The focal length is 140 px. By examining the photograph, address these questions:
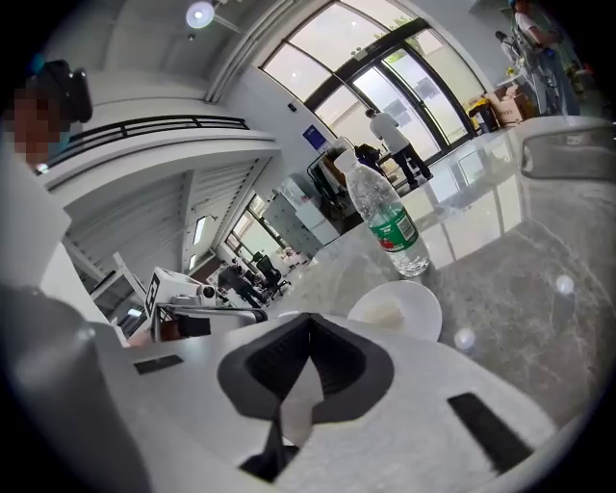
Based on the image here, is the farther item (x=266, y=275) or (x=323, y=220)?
(x=266, y=275)

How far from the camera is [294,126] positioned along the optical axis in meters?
2.63

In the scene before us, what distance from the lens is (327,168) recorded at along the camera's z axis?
2.54 metres

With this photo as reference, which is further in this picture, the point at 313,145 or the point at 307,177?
the point at 307,177

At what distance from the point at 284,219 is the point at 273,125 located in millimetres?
2201

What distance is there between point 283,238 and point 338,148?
96.22 inches

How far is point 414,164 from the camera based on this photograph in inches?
78.02

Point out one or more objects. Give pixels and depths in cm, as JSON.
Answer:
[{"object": "plate", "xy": [419, 294], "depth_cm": 18.4}]

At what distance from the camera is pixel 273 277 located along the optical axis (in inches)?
138.22

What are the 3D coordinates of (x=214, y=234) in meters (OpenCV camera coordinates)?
(-3.225, -0.244, 4.446)

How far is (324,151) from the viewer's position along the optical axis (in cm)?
259.5

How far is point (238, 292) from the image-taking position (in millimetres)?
3161

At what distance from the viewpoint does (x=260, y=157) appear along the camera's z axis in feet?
9.03

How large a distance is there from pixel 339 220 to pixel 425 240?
9.347ft

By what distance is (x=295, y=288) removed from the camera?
55.7 cm

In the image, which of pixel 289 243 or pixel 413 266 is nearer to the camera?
pixel 413 266

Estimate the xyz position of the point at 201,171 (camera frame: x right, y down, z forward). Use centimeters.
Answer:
(-184.7, -120.2, 203.2)

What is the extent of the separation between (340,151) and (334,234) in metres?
1.66
